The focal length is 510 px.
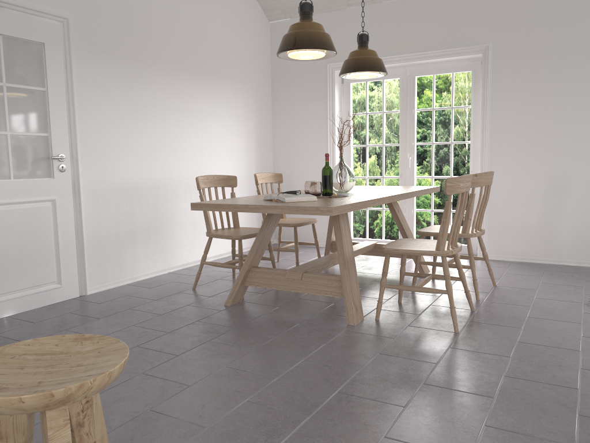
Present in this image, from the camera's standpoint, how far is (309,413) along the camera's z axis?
203 cm

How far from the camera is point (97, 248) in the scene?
13.2 feet

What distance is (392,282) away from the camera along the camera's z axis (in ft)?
13.8

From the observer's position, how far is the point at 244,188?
18.8 ft

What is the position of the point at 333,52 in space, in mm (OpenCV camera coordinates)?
(253, -1118, 3377)

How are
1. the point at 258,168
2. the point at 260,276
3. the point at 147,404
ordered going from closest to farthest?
1. the point at 147,404
2. the point at 260,276
3. the point at 258,168

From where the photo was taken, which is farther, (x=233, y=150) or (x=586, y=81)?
(x=233, y=150)

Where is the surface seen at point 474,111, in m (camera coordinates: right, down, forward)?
(1.82, -1.11, 5.19)

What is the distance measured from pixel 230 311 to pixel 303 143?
2.99m

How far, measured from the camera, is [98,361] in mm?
1382

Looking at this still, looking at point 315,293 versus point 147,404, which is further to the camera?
point 315,293

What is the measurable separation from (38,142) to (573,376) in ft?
11.7

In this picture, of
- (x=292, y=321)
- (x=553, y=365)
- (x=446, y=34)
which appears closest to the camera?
(x=553, y=365)

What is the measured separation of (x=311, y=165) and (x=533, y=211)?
7.95 feet

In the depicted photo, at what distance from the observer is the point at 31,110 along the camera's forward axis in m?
3.54

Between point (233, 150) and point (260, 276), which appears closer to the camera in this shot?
point (260, 276)

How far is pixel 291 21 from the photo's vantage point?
589cm

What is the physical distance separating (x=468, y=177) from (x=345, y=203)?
738 mm

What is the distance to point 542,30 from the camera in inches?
183

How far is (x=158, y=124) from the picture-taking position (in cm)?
455

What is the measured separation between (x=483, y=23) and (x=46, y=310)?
178 inches

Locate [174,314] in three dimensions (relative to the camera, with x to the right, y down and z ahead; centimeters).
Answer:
(-81, 62, 341)

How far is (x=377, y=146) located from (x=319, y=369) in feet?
12.3
